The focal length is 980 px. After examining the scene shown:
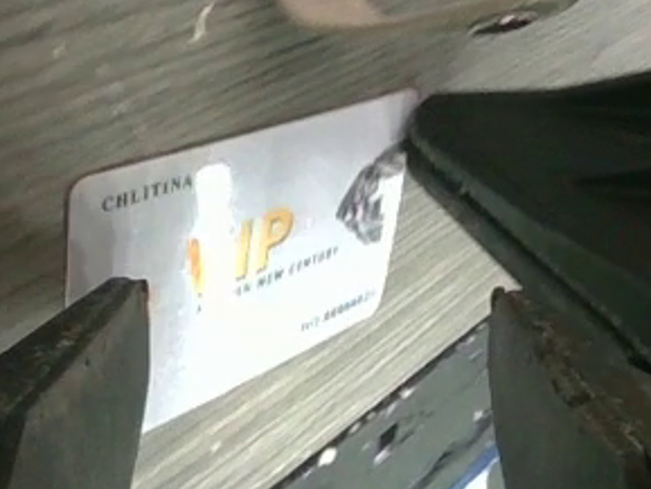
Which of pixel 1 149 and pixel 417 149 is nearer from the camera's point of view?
pixel 1 149

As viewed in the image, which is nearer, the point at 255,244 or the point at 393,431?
the point at 255,244

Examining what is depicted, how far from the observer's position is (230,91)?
0.511 ft

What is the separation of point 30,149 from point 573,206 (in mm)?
92

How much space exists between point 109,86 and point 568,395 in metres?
0.077

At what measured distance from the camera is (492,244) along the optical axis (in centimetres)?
18.5

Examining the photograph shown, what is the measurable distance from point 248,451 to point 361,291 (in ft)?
0.136

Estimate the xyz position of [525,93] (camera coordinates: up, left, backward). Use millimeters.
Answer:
(30, -40, -191)

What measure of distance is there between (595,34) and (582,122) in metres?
0.081

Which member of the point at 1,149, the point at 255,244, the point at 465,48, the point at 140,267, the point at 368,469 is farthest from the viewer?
the point at 368,469

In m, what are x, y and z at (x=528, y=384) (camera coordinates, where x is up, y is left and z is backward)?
(-0.016, -0.024, -0.116)

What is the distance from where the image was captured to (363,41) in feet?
0.585

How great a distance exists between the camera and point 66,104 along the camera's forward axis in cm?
13.2

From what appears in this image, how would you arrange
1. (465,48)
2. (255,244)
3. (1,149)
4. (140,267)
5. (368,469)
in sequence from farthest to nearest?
(368,469) > (465,48) > (255,244) > (140,267) > (1,149)

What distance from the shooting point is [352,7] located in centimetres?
16.2

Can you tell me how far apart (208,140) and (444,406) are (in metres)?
0.147

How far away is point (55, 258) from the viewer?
0.142 metres

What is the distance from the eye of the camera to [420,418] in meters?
0.268

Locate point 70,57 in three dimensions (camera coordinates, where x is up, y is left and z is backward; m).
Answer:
(0.025, 0.034, -0.129)

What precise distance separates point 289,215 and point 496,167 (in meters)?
0.040

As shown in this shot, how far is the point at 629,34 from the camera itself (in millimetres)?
274

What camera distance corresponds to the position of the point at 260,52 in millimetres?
158

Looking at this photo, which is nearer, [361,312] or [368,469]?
[361,312]
